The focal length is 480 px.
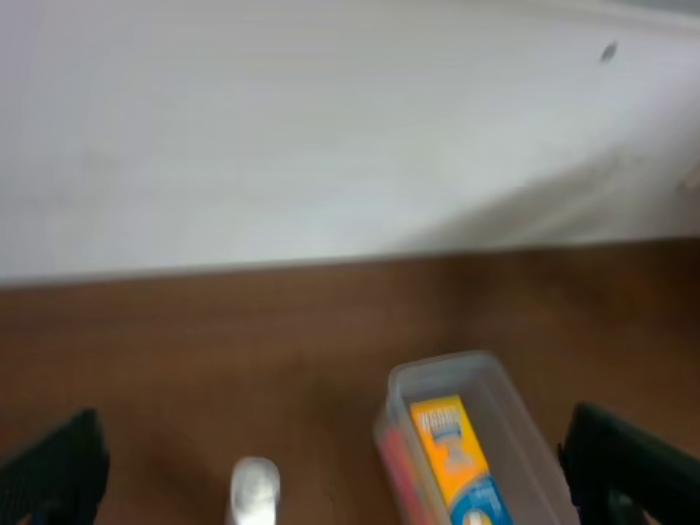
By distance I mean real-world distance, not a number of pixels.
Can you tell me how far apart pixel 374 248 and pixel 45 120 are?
42.3cm

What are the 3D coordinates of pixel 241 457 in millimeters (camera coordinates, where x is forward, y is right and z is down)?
(475, -110, 197)

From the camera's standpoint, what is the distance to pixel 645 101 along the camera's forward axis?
60.5 cm

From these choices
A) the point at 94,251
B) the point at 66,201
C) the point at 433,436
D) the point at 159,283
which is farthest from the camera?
the point at 159,283

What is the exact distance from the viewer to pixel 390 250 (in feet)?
2.29

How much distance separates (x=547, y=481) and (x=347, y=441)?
0.21 meters

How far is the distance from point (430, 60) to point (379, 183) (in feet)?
0.52

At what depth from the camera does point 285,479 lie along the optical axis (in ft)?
1.55

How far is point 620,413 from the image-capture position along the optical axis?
627mm

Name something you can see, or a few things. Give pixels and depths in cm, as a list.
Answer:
- orange box [451, 446]: 44.4 cm
- pale wall [308, 131]: 49.5 cm

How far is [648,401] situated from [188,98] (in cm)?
69.2

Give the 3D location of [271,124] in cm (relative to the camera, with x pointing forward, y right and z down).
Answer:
(47.7, -7.9, -13.9)

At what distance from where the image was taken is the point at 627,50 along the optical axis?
0.53 m

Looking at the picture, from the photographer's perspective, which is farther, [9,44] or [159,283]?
[159,283]

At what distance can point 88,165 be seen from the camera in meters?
0.45

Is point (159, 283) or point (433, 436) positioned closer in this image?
point (433, 436)

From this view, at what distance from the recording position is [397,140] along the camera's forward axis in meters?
0.54

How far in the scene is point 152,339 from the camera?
53.5 cm
